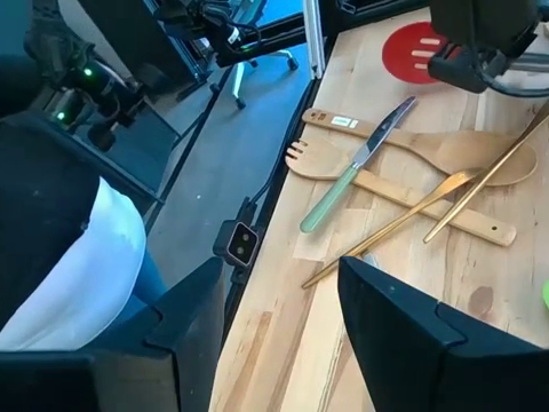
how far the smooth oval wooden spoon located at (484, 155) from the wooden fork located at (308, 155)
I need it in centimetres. around 21.3 cm
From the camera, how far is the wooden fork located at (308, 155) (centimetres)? around 52.0 cm
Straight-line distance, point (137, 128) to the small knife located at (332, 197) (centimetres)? around 217.6 cm
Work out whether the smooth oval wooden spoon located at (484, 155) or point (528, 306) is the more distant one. the smooth oval wooden spoon located at (484, 155)
